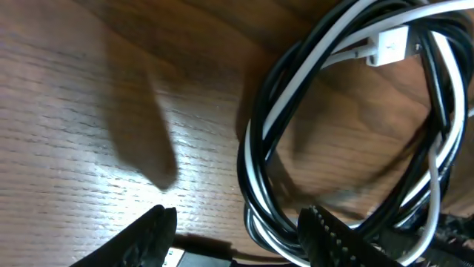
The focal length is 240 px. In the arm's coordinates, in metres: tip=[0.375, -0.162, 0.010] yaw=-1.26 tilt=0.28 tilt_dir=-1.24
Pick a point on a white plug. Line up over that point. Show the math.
White plug: at (389, 41)
Where the gripper would land: (225, 188)
Error right in the image: about 0.063 m
Error up in the image: about 0.064 m
Image right, in the arm's axes = (cos(yaw), sin(yaw)) = (cos(-1.26), sin(-1.26)) = (0.306, -0.952)
Image up, in the arm's axes = (-sin(yaw), cos(yaw)) = (0.952, 0.306)
Move = error right * image right + error up * image up = 0.063 * (0.306, -0.952) + 0.064 * (0.952, 0.306) = (0.080, -0.040) m
Goal = tip + move = (0.375, -0.162) + (0.080, -0.040) = (0.455, -0.202) m
Length of the move = sqrt(0.080^2 + (-0.040)^2) = 0.089 m
Lined up already (within 0.02 m)? 0.089 >= 0.02, so no
